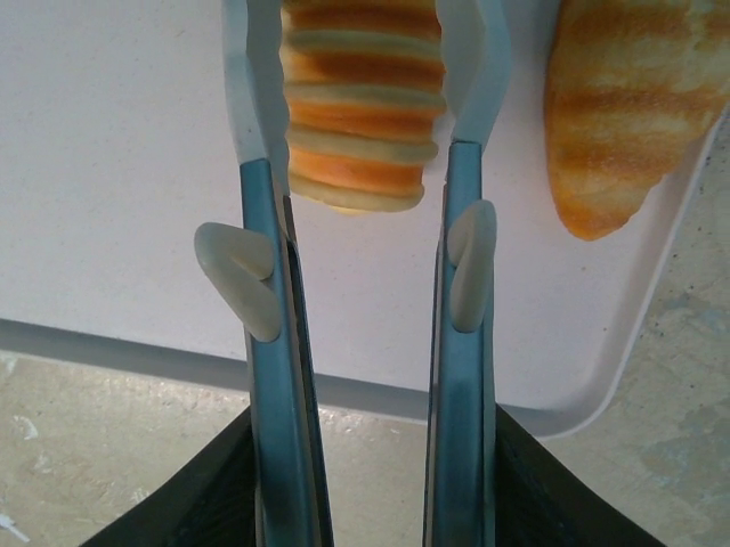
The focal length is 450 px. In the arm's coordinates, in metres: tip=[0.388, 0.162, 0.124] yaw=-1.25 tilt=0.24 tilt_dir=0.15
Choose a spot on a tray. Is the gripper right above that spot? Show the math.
Tray: pixel (115, 171)
Where the gripper would land: (362, 281)
Error right in the picture ≈ -0.104 m
Error up in the picture ≈ 0.051 m
Picture right, in the arm's axes = (cos(yaw), sin(yaw)) = (cos(-1.25), sin(-1.25)) = (0.315, -0.949)
Picture up, in the arm's axes = (-sin(yaw), cos(yaw)) = (0.949, 0.315)
Move = error right × picture right + error up × picture up = -0.104 × (0.315, -0.949) + 0.051 × (0.949, 0.315) = (0.016, 0.115) m
Goal = tip + move = (0.388, 0.162) + (0.016, 0.115) = (0.404, 0.277) m
Length of the move = √(0.016² + 0.115²) = 0.116 m
Lined up (within 0.02 m)? 0.116 ≥ 0.02, so no
